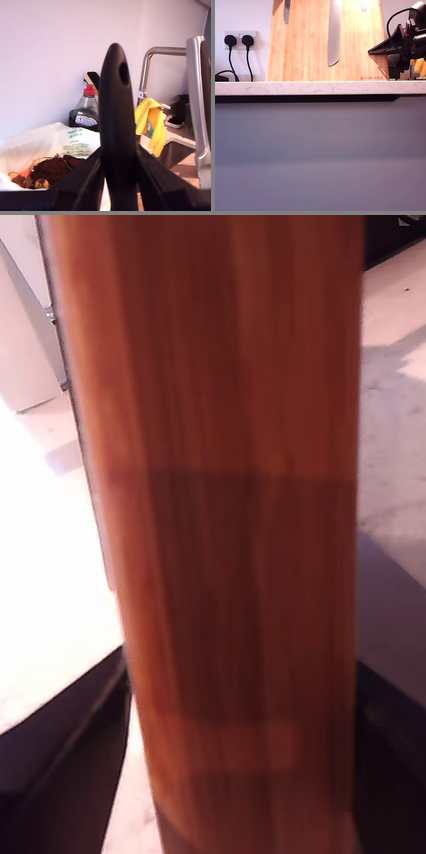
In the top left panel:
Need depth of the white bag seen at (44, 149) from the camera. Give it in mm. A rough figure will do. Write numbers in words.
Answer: Four hundred sixty millimetres.
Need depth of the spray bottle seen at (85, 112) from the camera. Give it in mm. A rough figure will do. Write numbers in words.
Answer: Five hundred forty-four millimetres.
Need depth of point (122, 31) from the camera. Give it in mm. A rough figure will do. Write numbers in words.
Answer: Six hundred eighty-one millimetres.
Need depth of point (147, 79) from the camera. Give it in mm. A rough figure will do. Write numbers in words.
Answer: Nine hundred eight millimetres.
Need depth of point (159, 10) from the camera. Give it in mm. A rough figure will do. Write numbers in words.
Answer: Eight hundred eleven millimetres.
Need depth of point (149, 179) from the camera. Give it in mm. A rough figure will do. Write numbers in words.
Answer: Ninety-two millimetres.
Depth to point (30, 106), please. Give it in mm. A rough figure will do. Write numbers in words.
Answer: Five hundred millimetres.
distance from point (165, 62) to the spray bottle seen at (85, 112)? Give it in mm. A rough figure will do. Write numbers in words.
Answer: Six hundred twenty-one millimetres.
